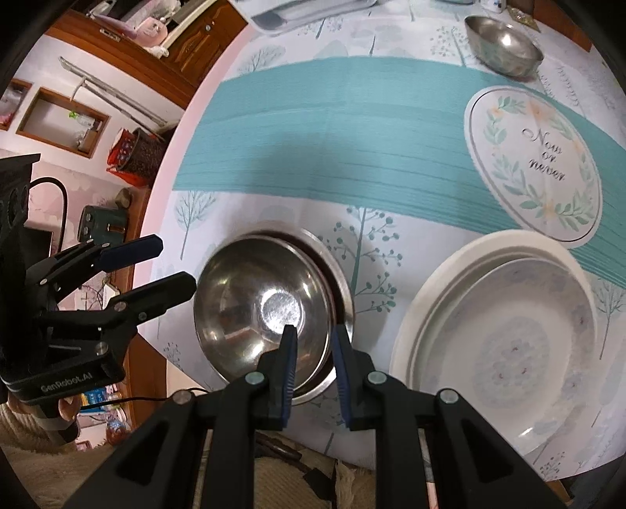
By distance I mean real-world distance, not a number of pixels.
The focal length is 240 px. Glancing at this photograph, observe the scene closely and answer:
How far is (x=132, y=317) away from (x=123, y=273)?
52.05 inches

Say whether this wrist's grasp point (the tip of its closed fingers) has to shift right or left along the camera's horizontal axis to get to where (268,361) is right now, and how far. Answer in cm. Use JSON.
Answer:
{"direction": "left", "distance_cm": 2.0}

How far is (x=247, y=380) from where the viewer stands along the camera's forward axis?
0.077 metres

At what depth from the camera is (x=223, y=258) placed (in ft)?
0.585

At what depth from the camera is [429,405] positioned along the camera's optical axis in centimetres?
6.6

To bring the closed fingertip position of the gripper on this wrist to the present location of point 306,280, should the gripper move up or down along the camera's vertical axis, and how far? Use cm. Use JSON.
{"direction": "up", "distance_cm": 2.9}

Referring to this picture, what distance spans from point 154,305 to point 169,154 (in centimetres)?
38.0

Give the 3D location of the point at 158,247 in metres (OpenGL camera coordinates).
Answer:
(-0.123, 0.018, -0.160)

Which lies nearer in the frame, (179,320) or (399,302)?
(399,302)

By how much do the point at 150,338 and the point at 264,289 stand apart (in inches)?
11.10

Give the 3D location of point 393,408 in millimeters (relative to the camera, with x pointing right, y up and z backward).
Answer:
(24, -43, -62)

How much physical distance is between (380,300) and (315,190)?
123mm

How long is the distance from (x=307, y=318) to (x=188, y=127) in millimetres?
398

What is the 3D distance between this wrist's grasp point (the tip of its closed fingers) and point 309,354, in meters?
0.040

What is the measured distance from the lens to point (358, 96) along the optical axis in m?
0.221

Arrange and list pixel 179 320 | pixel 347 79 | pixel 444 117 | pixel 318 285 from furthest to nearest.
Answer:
pixel 179 320, pixel 347 79, pixel 444 117, pixel 318 285

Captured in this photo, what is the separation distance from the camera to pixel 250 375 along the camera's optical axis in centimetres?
8.0

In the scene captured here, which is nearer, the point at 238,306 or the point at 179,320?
the point at 238,306

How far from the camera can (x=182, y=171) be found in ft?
1.038

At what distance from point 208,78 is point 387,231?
0.483 meters

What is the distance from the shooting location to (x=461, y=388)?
0.155 m

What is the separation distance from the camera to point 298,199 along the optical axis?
235 millimetres

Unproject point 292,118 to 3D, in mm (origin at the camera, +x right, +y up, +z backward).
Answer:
(-26, 183, -249)

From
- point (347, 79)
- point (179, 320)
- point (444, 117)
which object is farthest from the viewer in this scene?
point (179, 320)

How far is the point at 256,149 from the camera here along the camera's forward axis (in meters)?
0.263

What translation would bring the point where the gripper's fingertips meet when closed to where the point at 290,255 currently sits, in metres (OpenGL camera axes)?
(-0.017, 0.046, -0.033)

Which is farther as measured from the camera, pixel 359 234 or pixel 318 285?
pixel 359 234
